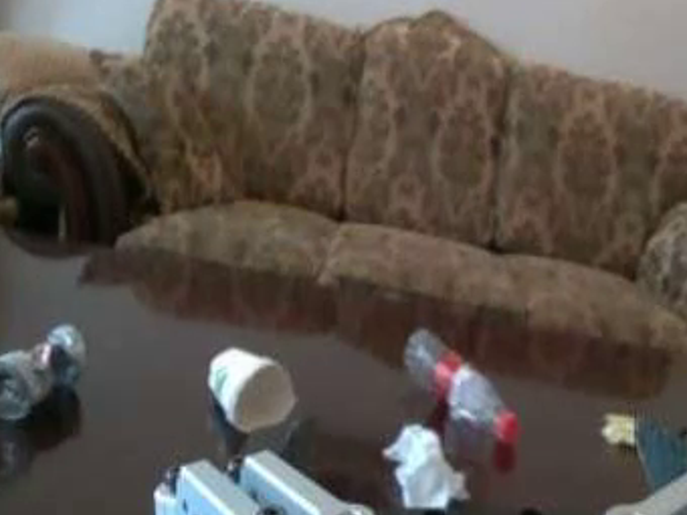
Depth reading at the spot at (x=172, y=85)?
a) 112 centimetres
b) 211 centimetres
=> b) 211 centimetres
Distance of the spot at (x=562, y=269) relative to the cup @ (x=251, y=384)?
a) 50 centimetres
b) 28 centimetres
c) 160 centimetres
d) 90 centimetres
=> c) 160 centimetres
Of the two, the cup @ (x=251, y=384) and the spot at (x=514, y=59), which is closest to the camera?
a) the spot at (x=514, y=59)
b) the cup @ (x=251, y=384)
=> b) the cup @ (x=251, y=384)
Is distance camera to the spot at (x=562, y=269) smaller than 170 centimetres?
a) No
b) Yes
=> a) No
